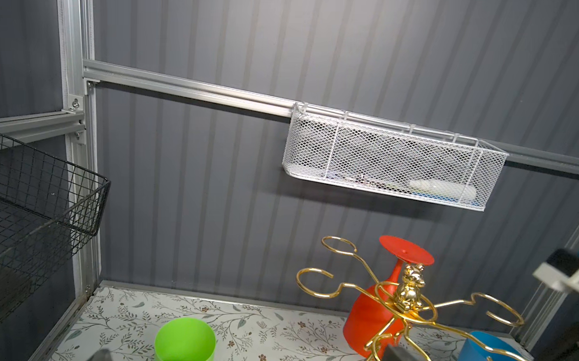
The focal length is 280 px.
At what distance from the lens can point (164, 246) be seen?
0.646 m

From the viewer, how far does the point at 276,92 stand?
0.592m

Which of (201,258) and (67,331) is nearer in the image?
(67,331)

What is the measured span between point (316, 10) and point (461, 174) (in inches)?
15.32

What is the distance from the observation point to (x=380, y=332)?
1.052ft

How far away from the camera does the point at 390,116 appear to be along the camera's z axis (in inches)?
25.35

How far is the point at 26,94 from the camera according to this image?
0.391m

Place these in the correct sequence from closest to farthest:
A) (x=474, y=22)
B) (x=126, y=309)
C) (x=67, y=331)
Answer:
1. (x=67, y=331)
2. (x=126, y=309)
3. (x=474, y=22)

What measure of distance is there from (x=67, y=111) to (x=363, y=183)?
568 mm

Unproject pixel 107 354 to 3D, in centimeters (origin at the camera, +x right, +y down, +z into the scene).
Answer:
(-6.0, 5.4, 7.9)

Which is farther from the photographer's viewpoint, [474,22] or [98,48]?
[474,22]

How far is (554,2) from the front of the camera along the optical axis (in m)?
0.629

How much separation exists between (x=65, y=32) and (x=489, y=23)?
79.1cm

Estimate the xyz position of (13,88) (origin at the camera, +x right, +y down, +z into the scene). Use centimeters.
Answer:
(-41.2, -13.0, 36.7)

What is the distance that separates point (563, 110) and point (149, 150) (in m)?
0.893

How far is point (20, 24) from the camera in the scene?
37.2 cm

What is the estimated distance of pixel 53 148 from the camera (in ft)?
1.529
